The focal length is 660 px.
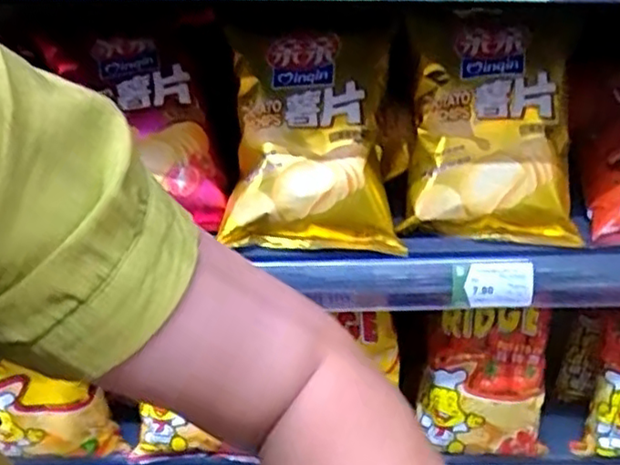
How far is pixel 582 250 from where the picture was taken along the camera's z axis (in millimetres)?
586

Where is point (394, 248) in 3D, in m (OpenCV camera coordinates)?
(0.075, 0.014, 0.590)

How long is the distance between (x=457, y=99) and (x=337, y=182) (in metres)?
0.127

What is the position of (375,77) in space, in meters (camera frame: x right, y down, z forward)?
(0.057, -0.135, 0.578)

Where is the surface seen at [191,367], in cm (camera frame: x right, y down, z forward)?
(-4.9, 5.6, 27.3)

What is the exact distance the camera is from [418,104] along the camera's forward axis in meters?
0.605

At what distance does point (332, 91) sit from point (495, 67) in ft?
0.459

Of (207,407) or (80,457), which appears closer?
(207,407)

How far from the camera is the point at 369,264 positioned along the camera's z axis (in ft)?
1.952

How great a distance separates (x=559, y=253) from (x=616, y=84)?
0.186 m

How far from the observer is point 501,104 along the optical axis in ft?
1.854

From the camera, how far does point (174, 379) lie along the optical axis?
27.4 cm

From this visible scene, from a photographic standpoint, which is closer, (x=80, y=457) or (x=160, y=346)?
(x=160, y=346)

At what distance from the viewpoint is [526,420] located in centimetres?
72.8

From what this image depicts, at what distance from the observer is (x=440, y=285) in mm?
591

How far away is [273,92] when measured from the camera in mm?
578

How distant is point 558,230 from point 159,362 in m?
0.427

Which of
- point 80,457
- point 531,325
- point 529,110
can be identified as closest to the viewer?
point 529,110

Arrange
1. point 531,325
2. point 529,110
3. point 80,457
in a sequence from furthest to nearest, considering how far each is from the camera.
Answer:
point 80,457 > point 531,325 > point 529,110

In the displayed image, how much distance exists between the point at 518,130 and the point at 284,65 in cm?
21.1

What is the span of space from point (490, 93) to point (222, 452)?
0.501 m

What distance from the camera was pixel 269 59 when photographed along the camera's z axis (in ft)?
1.928

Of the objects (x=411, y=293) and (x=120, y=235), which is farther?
(x=411, y=293)
